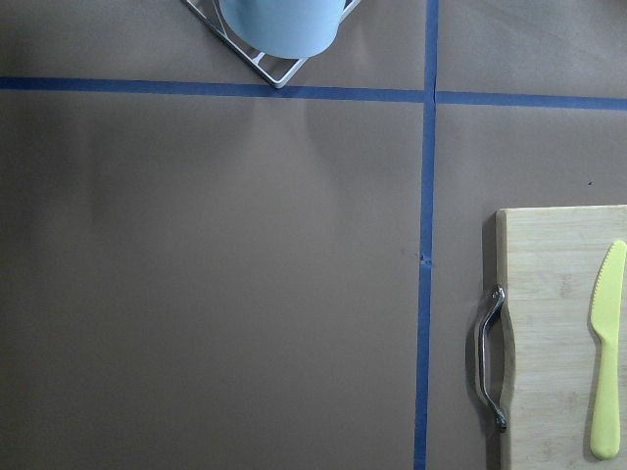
### Along the viewing direction, how far away is the spot at [493, 258]?
roughly 0.373 meters

### How far away from the viewer does the spot at [247, 214] sit?
roughly 0.364 meters

### In three-dimensional space, how far apart are the spot at [254, 192] and the spot at [226, 27]?
roughly 0.130 meters

### I'd like to know the distance between the spot at [161, 94] and the spot at [493, 258].
roughly 0.298 meters

